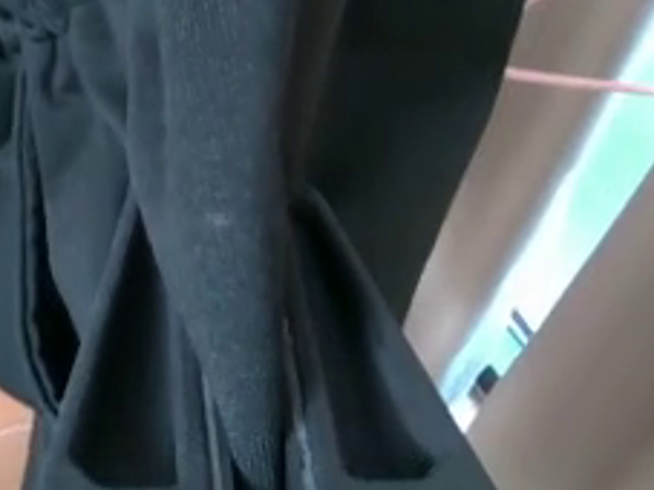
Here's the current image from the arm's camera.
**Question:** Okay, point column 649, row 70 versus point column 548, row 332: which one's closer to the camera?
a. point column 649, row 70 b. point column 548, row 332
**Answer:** a

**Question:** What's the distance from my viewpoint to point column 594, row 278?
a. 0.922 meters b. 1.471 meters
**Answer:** a

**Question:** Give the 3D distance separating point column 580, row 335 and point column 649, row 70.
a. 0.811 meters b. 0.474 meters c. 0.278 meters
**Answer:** c

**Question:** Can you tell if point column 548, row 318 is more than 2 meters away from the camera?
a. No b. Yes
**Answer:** a

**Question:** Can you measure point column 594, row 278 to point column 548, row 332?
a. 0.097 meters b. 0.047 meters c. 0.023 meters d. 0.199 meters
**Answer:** a

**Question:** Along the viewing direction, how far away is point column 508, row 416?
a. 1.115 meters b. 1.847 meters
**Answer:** a

